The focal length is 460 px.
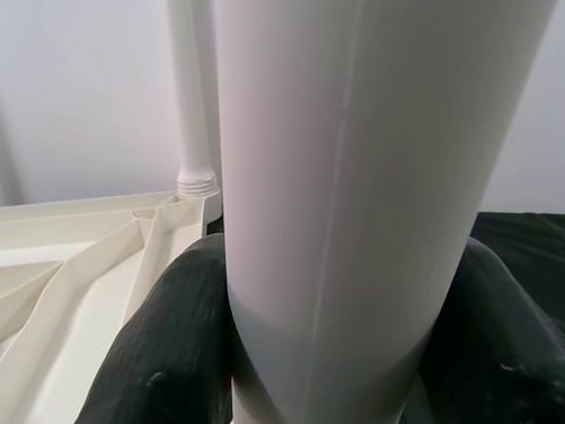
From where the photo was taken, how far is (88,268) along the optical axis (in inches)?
16.06

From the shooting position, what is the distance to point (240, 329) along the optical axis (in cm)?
6.5

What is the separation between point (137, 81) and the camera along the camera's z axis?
51.1 cm

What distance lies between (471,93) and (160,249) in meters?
0.432

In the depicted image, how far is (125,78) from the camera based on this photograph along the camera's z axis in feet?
1.678

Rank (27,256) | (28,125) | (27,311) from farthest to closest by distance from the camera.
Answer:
(28,125) → (27,256) → (27,311)

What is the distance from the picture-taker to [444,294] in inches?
2.54

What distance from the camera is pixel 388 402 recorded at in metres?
0.071

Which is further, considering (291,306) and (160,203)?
(160,203)

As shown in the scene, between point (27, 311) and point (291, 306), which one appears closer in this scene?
point (291, 306)

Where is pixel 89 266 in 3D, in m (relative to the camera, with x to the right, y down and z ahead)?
(-0.175, 0.049, 0.409)

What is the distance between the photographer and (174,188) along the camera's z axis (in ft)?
1.797

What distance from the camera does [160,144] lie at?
1.741 ft

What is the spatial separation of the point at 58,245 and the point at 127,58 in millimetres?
220

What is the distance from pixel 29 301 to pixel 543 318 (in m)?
0.385

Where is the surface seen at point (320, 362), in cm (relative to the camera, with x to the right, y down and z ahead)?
(0.5, 2.0, 6.1)

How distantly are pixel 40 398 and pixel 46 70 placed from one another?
394mm

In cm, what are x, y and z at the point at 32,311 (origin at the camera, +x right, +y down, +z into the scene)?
(-19.9, 7.9, 35.8)

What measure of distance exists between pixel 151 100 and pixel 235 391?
489 mm

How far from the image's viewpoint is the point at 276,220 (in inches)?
2.13

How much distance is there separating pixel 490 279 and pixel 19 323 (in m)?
0.375

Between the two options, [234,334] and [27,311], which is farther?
[27,311]

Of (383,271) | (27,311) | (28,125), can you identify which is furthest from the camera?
(28,125)
